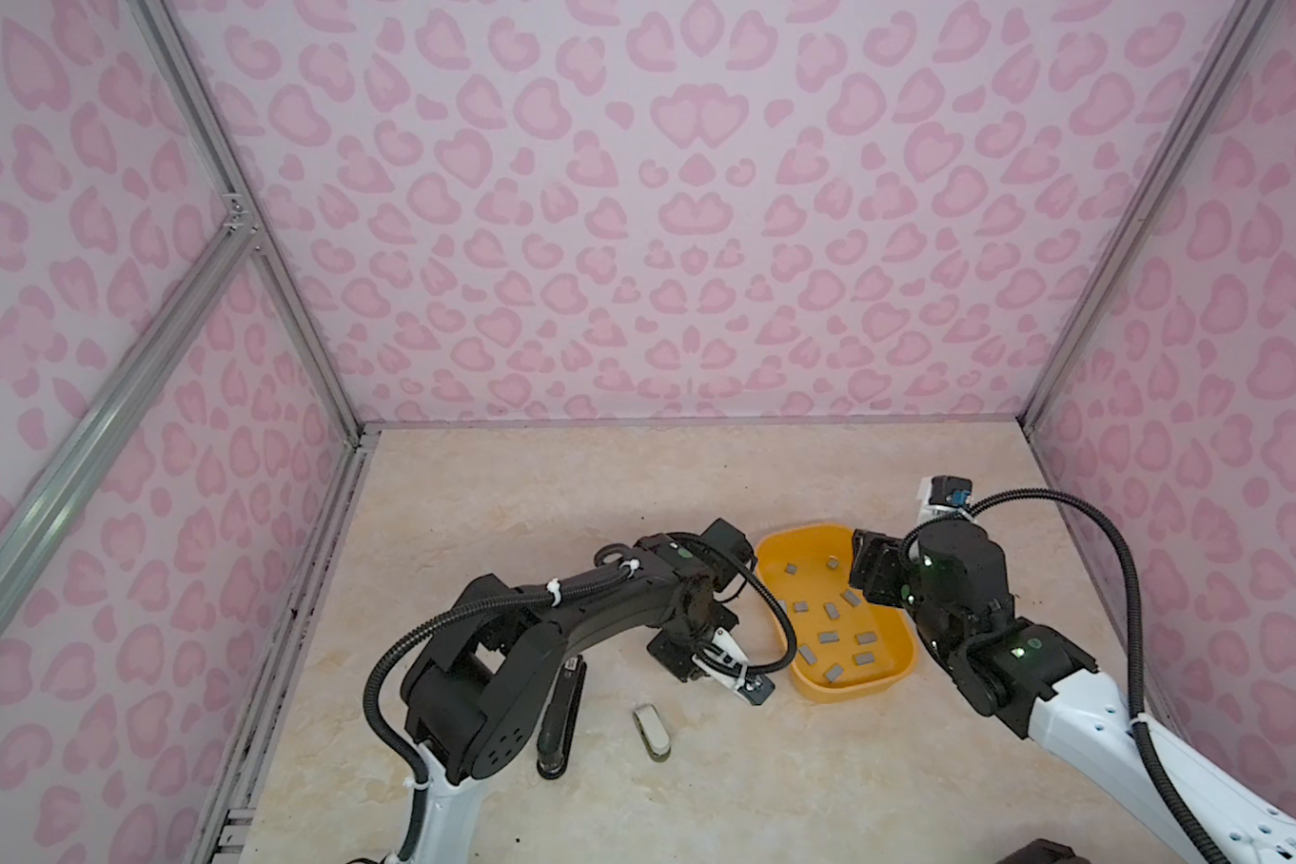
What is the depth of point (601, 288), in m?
1.07
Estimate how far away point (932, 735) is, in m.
0.89
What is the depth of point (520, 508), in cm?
112.4
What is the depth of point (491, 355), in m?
1.16
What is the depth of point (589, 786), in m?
0.85
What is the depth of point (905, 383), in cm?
121.5
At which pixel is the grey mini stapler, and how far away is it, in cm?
(652, 726), 86.0 cm
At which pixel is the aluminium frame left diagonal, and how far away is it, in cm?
(239, 234), 91.5 cm
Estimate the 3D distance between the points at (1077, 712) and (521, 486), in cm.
84.3
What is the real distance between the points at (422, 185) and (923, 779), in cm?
98.8
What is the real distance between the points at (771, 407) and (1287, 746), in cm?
80.5
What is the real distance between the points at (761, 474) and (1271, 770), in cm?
72.5
